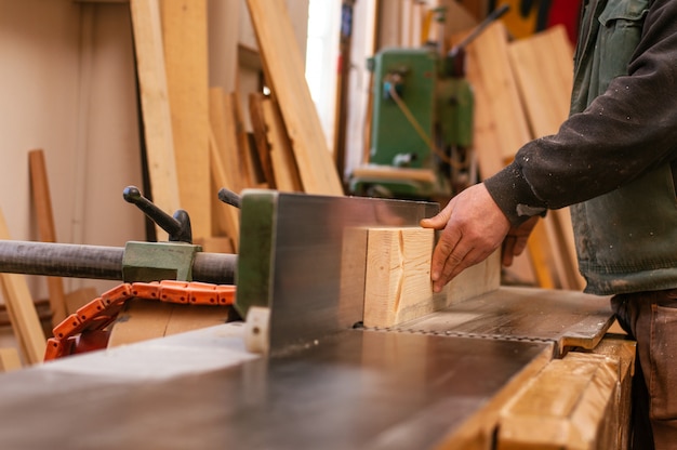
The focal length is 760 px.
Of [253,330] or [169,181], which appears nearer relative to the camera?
[253,330]

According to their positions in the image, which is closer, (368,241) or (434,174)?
(368,241)

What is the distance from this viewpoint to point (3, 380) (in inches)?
31.5

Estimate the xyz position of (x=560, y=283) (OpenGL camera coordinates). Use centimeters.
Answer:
(131, -35, -452)

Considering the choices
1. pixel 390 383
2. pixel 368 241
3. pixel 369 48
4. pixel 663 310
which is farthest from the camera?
pixel 369 48

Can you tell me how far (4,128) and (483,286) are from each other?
1.59 m

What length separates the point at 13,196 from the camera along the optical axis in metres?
2.51

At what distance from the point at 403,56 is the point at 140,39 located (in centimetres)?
245

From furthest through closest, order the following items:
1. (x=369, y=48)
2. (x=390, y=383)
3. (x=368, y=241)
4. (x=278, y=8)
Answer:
(x=369, y=48), (x=278, y=8), (x=368, y=241), (x=390, y=383)

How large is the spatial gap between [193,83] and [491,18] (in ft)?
9.82

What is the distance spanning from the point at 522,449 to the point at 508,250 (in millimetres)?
1402

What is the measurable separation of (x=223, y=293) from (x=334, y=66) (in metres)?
3.84

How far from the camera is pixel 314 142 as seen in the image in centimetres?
309

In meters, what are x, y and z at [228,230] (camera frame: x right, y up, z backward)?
(-0.41, -0.02, -2.83)

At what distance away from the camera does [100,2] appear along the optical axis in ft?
8.98

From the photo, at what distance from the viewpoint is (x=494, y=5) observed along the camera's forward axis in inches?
328

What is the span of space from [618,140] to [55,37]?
1991 mm

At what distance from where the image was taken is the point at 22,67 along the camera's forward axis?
2.49 metres

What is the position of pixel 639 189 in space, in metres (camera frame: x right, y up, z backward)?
(0.62, 0.07, -1.58)

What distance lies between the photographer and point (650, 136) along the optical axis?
1.41m

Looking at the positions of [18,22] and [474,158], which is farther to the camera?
[474,158]

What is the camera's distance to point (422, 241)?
144 cm

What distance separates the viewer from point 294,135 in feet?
9.75
